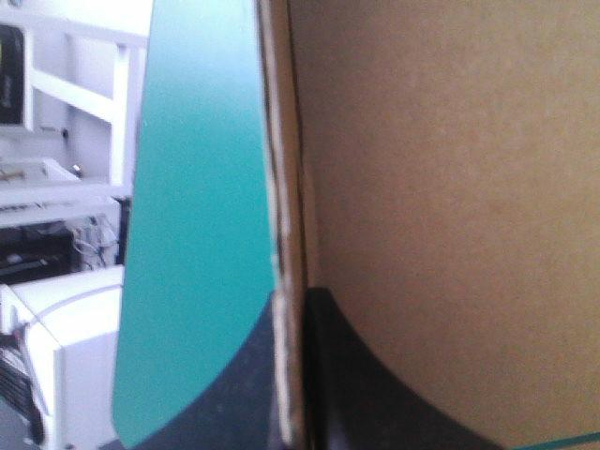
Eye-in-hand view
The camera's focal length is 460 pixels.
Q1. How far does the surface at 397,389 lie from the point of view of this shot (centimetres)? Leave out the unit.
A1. 7.3

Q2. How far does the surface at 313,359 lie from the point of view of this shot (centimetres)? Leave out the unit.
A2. 9.2

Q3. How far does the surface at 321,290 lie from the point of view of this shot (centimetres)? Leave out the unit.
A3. 11.5

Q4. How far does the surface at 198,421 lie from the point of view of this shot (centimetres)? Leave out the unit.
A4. 6.5

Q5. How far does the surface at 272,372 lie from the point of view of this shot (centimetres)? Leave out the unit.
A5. 7.9

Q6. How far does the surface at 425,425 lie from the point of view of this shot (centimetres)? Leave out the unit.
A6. 6.2

